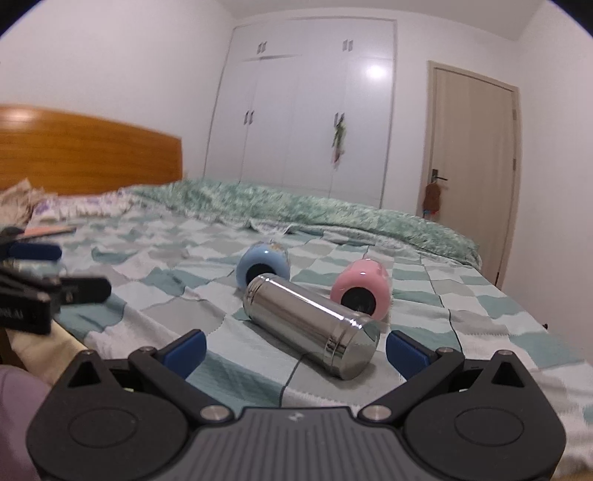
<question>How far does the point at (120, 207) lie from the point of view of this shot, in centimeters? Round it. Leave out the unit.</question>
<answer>112</answer>
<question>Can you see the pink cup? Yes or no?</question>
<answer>Yes.</answer>
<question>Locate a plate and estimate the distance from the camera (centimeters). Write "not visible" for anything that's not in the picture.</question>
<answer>not visible</answer>
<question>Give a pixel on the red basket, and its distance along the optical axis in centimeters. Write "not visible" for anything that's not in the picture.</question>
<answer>not visible</answer>
